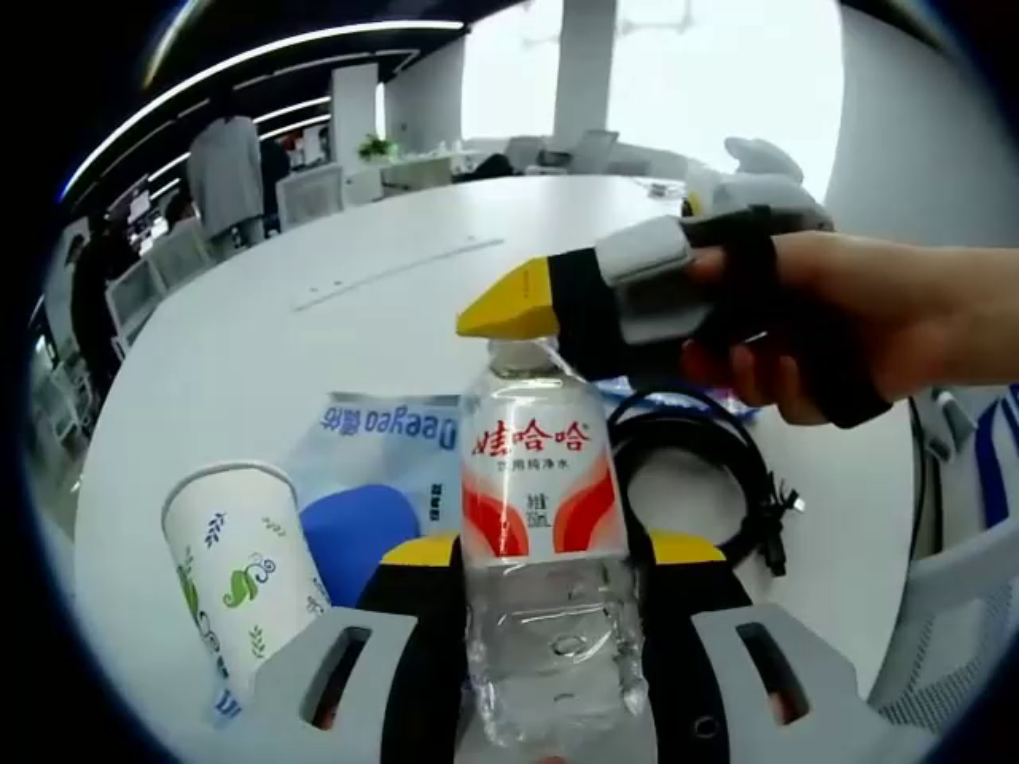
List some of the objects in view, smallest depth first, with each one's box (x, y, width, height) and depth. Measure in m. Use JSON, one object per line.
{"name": "blue plastic object", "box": [301, 484, 119, 122], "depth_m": 0.126}
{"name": "black coiled cable", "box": [608, 385, 190, 191], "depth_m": 0.187}
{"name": "white mesh chair", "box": [275, 162, 69, 69], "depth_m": 1.328}
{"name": "white mesh chair", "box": [607, 159, 44, 18], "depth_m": 2.129}
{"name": "white mesh chair", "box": [503, 135, 42, 37], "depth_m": 2.269}
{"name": "green potted plant", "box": [358, 134, 37, 28], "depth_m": 2.370}
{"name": "white mesh chair", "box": [381, 156, 71, 40], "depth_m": 2.730}

